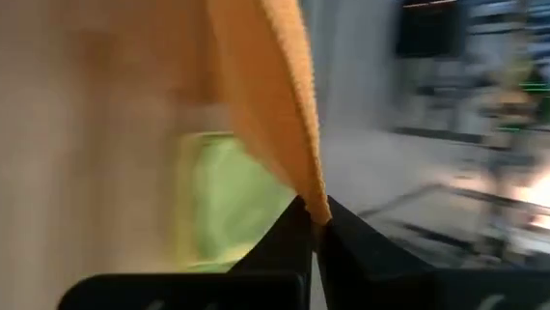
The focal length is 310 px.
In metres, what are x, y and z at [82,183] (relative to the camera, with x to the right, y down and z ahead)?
(-0.191, 0.028, 0.313)

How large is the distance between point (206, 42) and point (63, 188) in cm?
22.7

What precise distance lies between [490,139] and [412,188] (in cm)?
97.9

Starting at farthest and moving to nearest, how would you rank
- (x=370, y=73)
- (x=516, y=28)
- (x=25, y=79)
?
(x=516, y=28) → (x=370, y=73) → (x=25, y=79)

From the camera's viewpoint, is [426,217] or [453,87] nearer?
[453,87]

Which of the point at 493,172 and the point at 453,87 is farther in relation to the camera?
the point at 493,172

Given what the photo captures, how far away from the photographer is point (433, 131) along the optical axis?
309.0 cm

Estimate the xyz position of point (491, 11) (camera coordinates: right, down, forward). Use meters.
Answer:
(2.018, -1.338, 2.827)

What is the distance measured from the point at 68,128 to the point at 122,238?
0.132 m

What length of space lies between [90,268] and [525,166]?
4048 mm

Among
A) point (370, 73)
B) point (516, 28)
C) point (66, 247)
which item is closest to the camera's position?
point (66, 247)

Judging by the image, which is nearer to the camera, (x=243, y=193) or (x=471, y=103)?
(x=243, y=193)

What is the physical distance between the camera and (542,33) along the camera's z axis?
2846 mm

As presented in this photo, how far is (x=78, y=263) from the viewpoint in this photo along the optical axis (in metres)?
0.323

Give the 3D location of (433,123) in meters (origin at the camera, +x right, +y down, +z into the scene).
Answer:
(1.595, -0.319, 3.088)

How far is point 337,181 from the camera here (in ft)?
8.061

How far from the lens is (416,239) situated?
3.492 m

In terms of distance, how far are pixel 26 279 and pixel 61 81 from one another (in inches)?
7.27

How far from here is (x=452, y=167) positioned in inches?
142.88

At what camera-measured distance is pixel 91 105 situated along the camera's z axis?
1.008ft

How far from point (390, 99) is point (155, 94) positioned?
2.922 meters

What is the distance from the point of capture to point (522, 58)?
2.955 m

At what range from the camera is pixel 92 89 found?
1.002 ft
